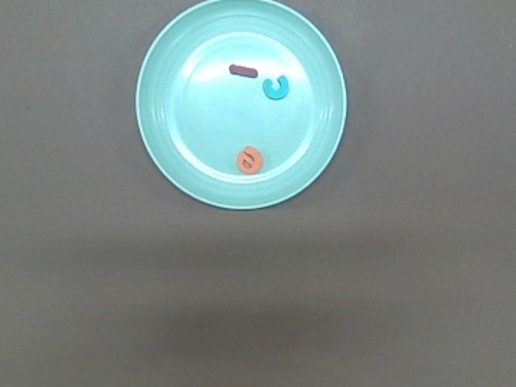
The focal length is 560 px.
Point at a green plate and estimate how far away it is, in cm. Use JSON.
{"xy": [202, 113], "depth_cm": 54.3}
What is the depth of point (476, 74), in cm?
55.1
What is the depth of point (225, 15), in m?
0.523
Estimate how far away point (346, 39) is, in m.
0.542
